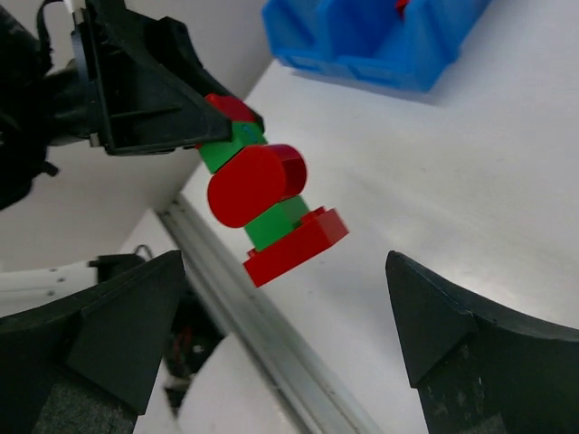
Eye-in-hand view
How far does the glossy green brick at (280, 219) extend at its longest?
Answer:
It measures roughly 4.1 cm.
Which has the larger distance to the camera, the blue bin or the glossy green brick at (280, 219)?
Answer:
The more distant is the blue bin.
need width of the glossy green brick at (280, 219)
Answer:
Roughly 1.8 cm.
